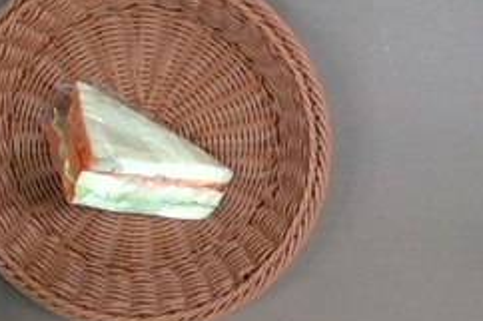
Is it a mistake to try to cover the sandwich at pixel (x=122, y=164) with a cloth cut exactly to the outline of the round reddish-brown basket at pixel (x=162, y=30)?
Answer: No.
If you moved each item into the custom-cut foam slot meant for the other, which would drop in easily, the sandwich at pixel (x=122, y=164) or the round reddish-brown basket at pixel (x=162, y=30)?
Answer: The sandwich.
Suppose the photo fades out column by column, beginning on the right. Is the round reddish-brown basket at pixel (x=162, y=30) gone before the middle of the picture?
Answer: No.
